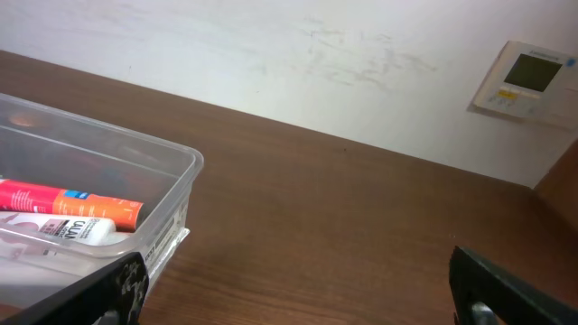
What's the spacing between the jaw tips and the container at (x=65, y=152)? Use m. No need to be exact. Just the number.

0.29

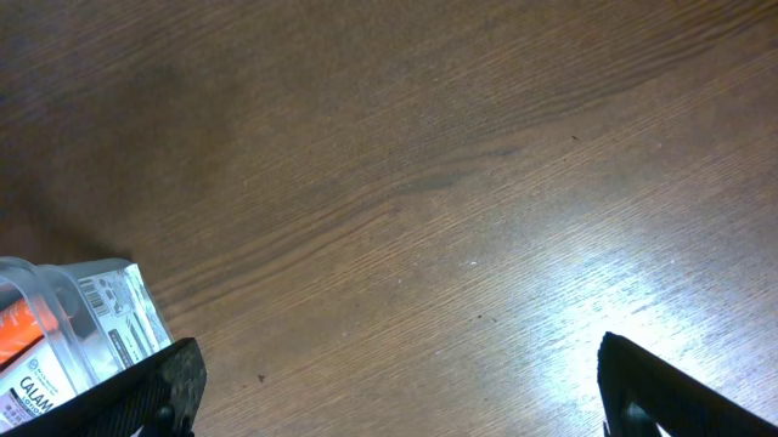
What's the spacing between the jaw tips and the orange tube? Use m. No need to be exact. Just the number.

0.28

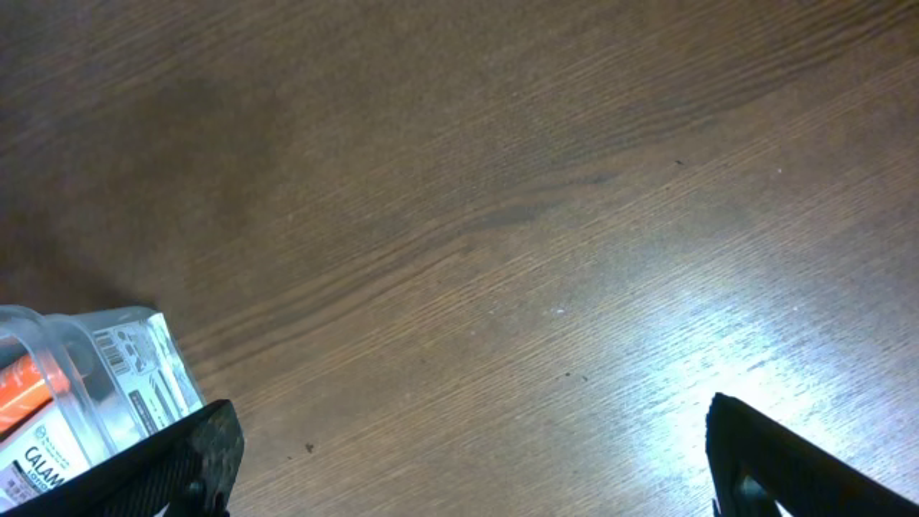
What's the spacing between the jaw tips and the container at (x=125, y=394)? Use m. No need to be exact. Just the number.

0.20

